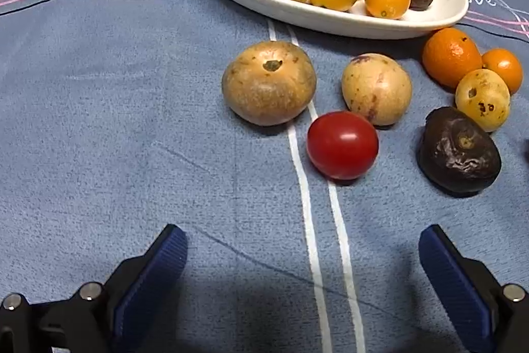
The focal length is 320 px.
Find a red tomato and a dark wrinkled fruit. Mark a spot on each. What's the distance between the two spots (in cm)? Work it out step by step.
Red tomato: pixel (341, 145), depth ≈ 12.7 cm
Dark wrinkled fruit: pixel (459, 149), depth ≈ 13.7 cm
Gap in the image plane ≈ 6.0 cm
Depth gap = 13.7 - 12.7 = 1.0 cm
Total distance = √(gap in the image plane² + depth gap²) = √(6.0² + 1.0²) = 6.1 cm
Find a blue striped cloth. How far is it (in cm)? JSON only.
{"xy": [97, 123], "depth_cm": 13.7}
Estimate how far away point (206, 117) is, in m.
0.151
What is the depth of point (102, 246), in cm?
10.4
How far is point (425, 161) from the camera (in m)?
0.145
